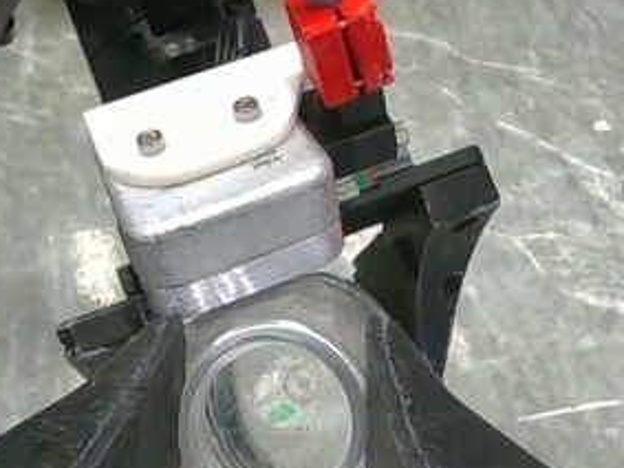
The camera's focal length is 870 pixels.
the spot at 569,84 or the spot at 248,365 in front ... The spot at 248,365.
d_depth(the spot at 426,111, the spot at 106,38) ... 13 inches.
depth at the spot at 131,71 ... 10 inches.
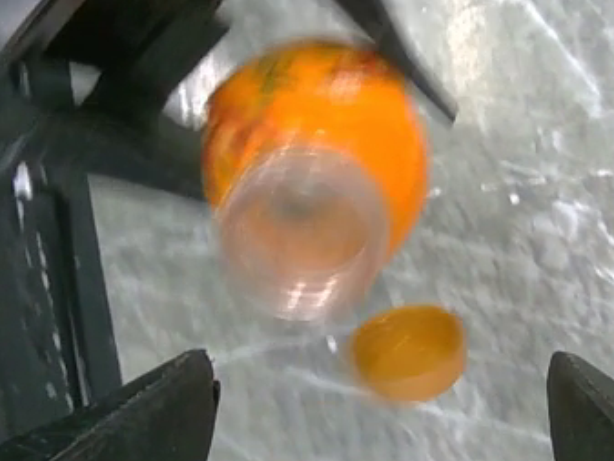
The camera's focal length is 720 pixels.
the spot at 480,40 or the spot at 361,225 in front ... The spot at 361,225.
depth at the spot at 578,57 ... 16 inches.
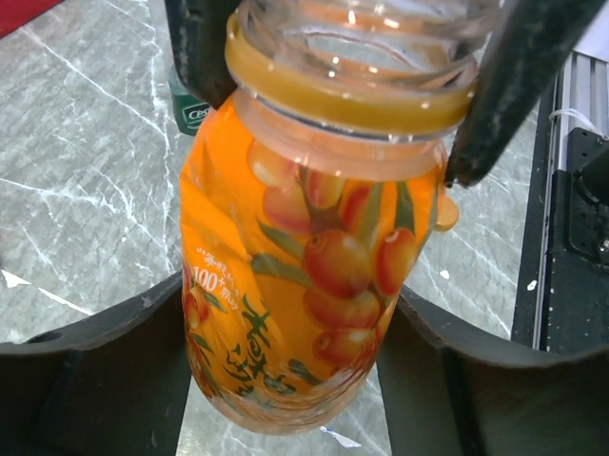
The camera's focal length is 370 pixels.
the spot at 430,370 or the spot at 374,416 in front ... The spot at 430,370.
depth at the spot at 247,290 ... 3 inches.
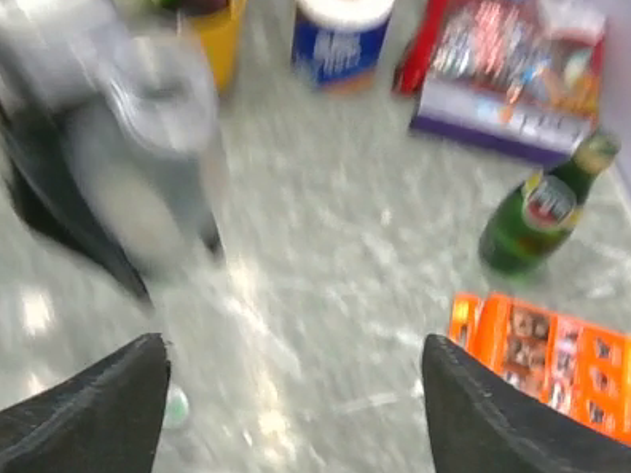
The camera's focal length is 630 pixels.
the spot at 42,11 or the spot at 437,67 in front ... The spot at 42,11.
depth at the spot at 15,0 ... 9 inches.
